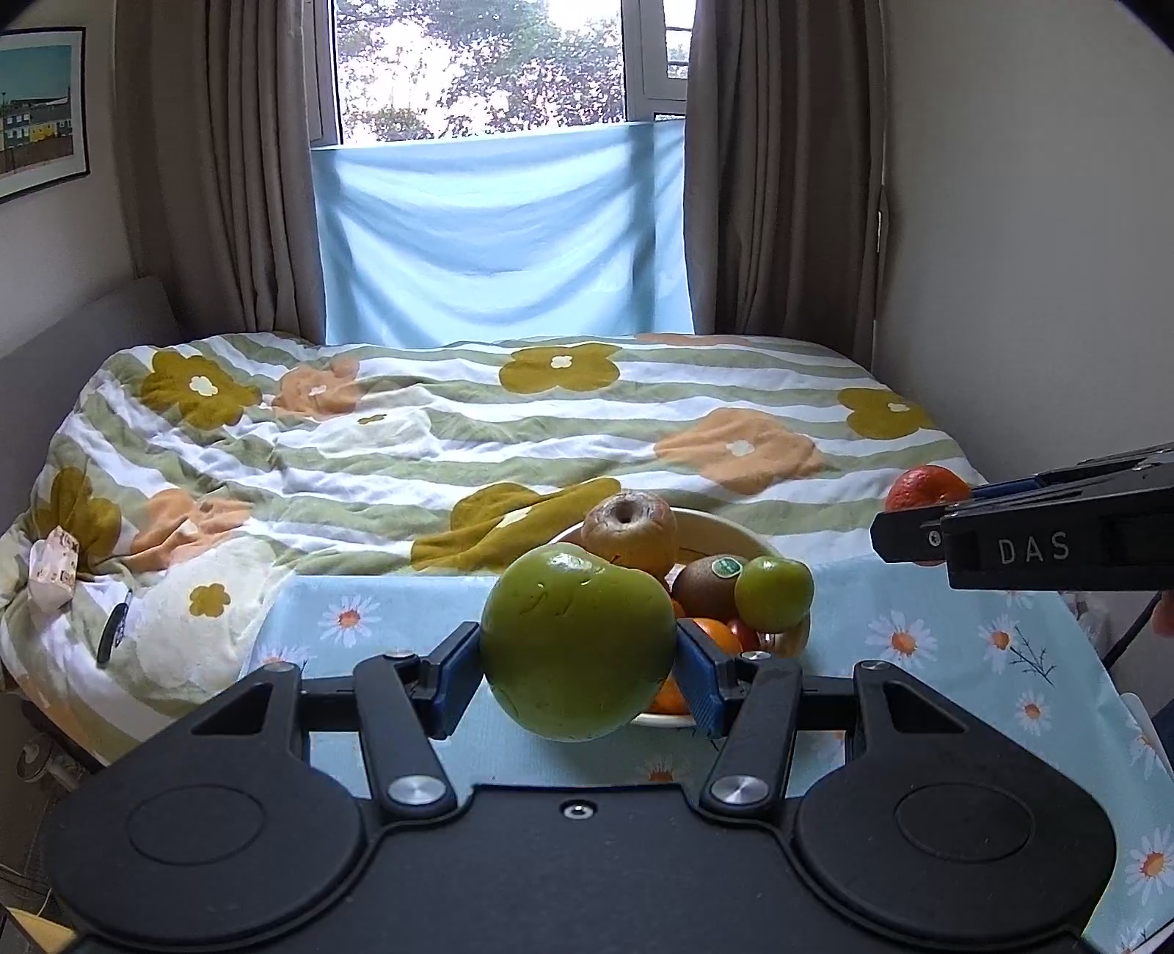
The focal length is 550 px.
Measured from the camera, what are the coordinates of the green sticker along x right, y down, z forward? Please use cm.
(10.3, 4.1, 36.8)
